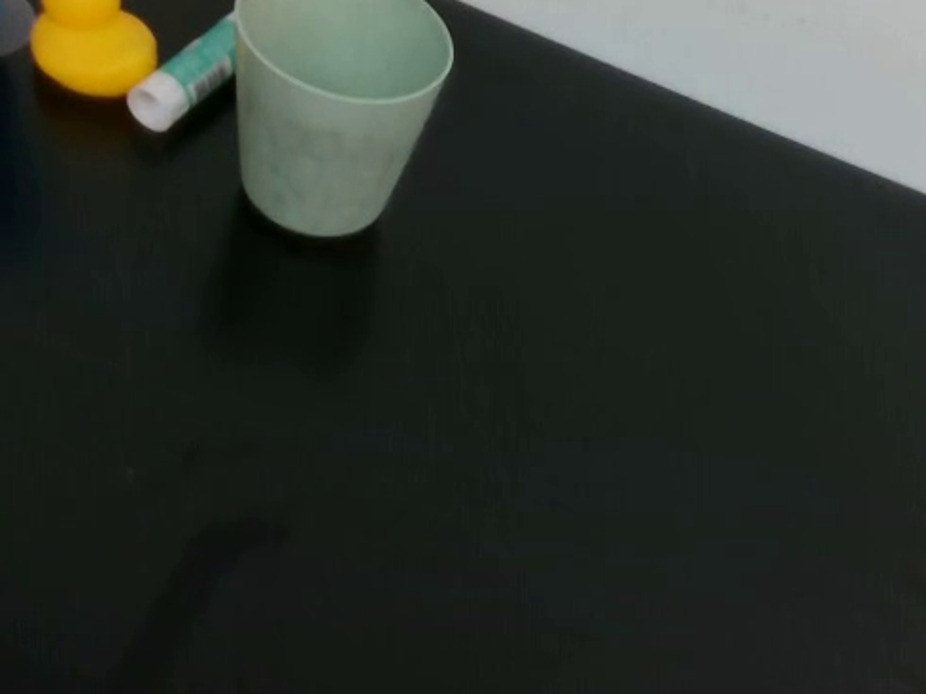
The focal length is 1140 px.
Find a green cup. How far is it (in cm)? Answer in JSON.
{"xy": [346, 55], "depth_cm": 48.2}
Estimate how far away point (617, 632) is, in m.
0.41
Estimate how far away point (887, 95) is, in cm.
62.6
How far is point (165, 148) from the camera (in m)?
0.49
